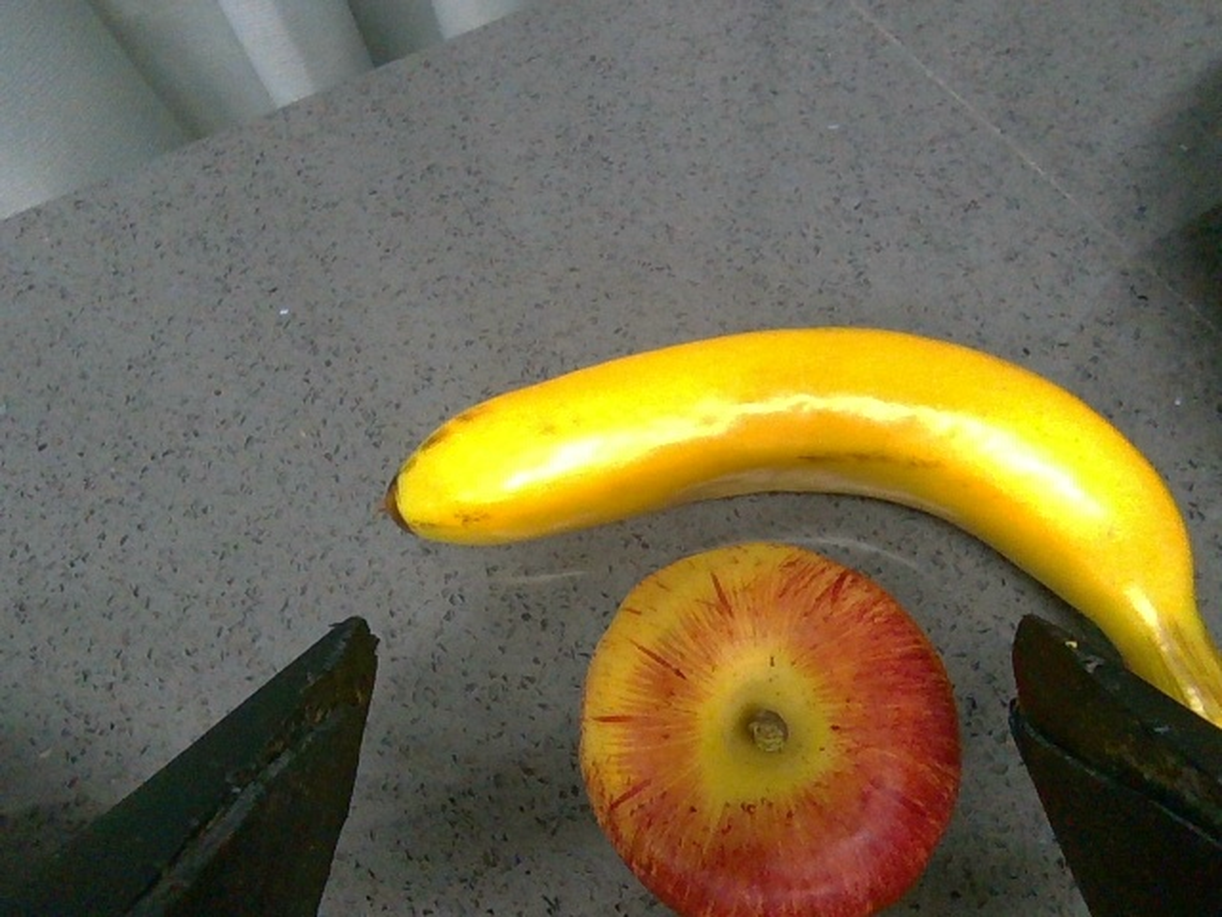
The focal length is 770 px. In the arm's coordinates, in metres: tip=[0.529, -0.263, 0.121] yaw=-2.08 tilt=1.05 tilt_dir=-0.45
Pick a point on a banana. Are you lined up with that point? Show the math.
Banana: at (802, 430)
Going straight down, the gripper lands at: (679, 683)
Gap right in the picture: about 0.030 m
Gap up in the picture: about 0.063 m
Picture right, in the arm's axes = (cos(yaw), sin(yaw)) = (cos(-2.08), sin(-2.08)) = (-0.487, -0.873)
Picture up, in the arm's axes = (-sin(yaw), cos(yaw)) = (0.873, -0.487)
Move = gap right * picture right + gap up * picture up = 0.030 * (-0.487, -0.873) + 0.063 * (0.873, -0.487) = (0.040, -0.057) m
Target = tip + move = (0.529, -0.263) + (0.040, -0.057) = (0.569, -0.320) m
Length of the move = sqrt(0.040^2 + (-0.057)^2) = 0.070 m
Lined up (within 0.02 m)? 0.070 >= 0.02, so no
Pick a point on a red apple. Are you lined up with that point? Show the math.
Red apple: at (772, 728)
Going straight down, the gripper lands at: (679, 683)
Gap right in the picture: about 0.014 m
Gap up in the picture: about -0.007 m
Picture right, in the arm's axes = (cos(yaw), sin(yaw)) = (cos(-2.08), sin(-2.08)) = (-0.487, -0.873)
Picture up, in the arm's axes = (-sin(yaw), cos(yaw)) = (0.873, -0.487)
Move = gap right * picture right + gap up * picture up = 0.014 * (-0.487, -0.873) + (-0.007) * (0.873, -0.487) = (-0.013, -0.009) m
Target = tip + move = (0.529, -0.263) + (-0.013, -0.009) = (0.516, -0.272) m
Length of the move = sqrt((-0.013)^2 + (-0.009)^2) = 0.016 m
Lined up (within 0.02 m)? 0.016 < 0.02, so yes
